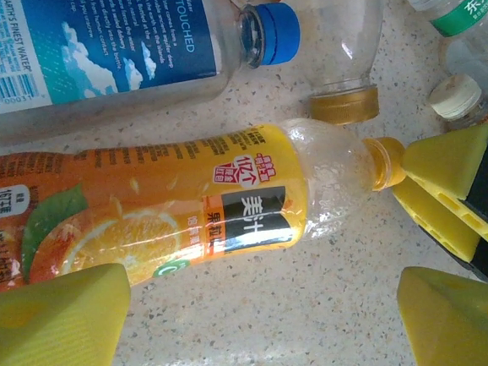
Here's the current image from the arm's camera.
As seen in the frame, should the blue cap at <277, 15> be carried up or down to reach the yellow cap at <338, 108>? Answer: down
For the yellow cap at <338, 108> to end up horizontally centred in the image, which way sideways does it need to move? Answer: left
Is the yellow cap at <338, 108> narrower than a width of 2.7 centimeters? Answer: yes
